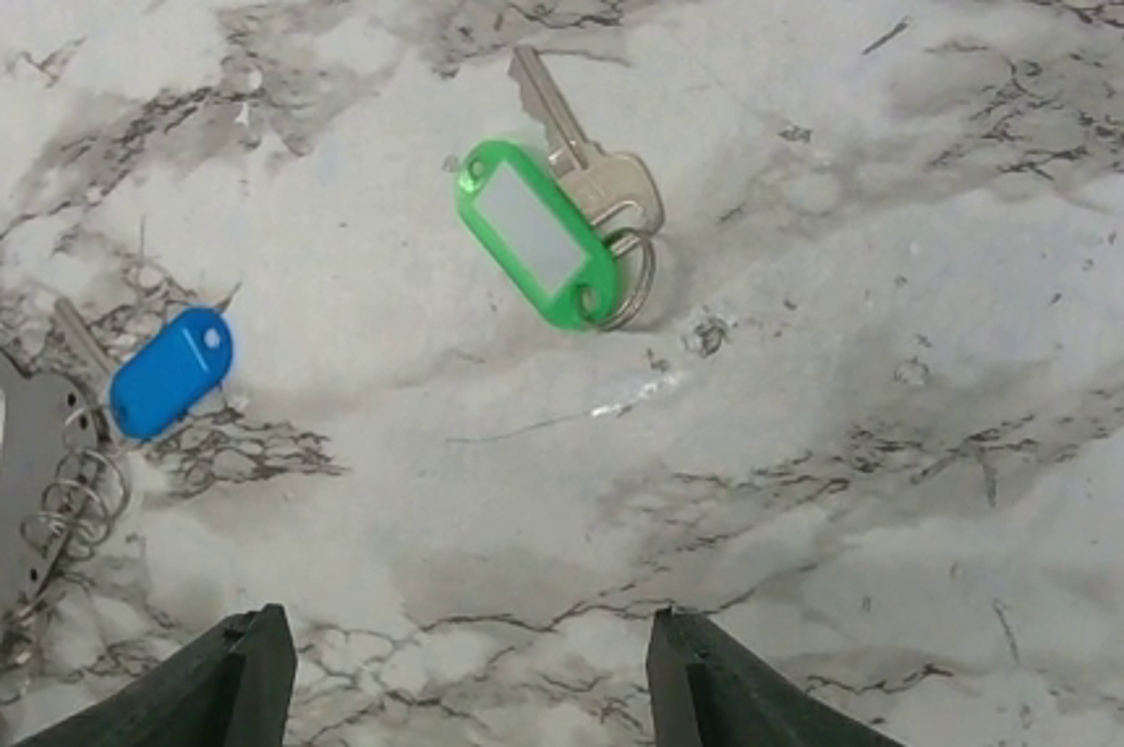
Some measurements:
- Scanning the photo from top to bottom, which of the blue key seen at (186, 359) or the green key seen at (516, 210) would you reach first?
Options: the blue key | the green key
- the green key
- If a scanner moves across this frame right to left, which of the green key seen at (516, 210) or the blue key seen at (186, 359) gets scanned earlier?
Options: the green key | the blue key
- the green key
- If the green key seen at (516, 210) were pushed directly away from the blue key seen at (186, 359), would it move to the left or right in the image?
Options: left | right
- right
